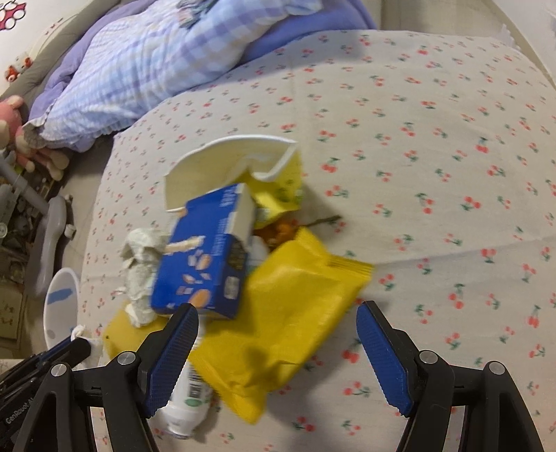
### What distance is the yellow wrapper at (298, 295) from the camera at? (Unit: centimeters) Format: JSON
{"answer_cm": 15.0}

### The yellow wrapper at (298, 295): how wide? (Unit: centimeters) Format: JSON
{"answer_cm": 5.8}

